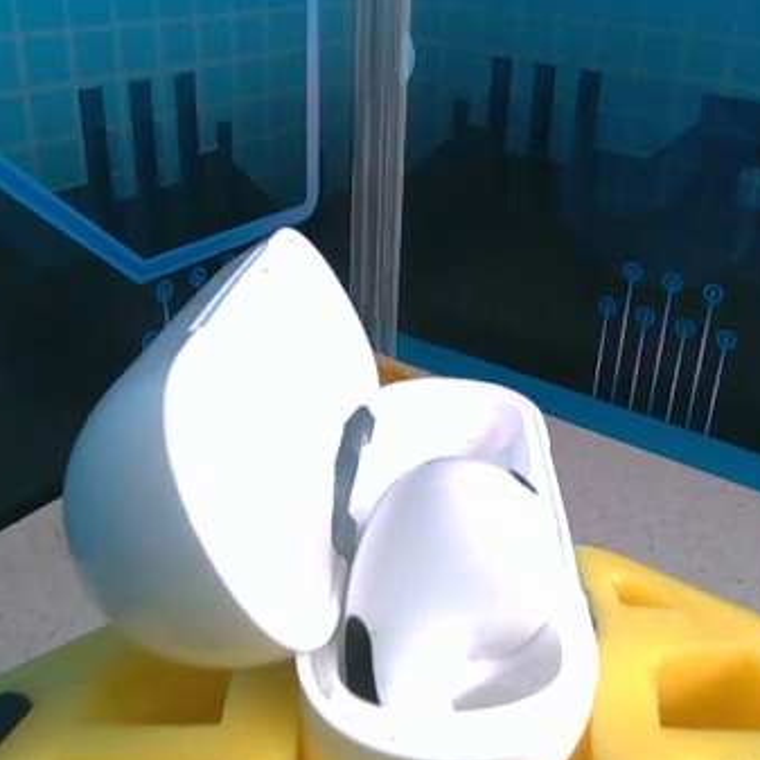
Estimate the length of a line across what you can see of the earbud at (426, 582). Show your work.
Actual span ≈ 1.4 cm
Edges: (353, 565), (551, 611)
Span in the image = √((551 - 353)² + (611 - 565)²) = 203 px
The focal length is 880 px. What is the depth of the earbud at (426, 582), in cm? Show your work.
Distance = focal length · actual span / span in the image = 880 · 1.4 / 203 = 6.1 cm
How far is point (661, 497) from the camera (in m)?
0.69
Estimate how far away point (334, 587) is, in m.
0.06
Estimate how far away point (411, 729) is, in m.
0.05
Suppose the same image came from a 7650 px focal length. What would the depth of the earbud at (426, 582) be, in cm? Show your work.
Distance = focal length · actual span / span in the image = 7650 · 1.4 / 203 = 52.8 cm
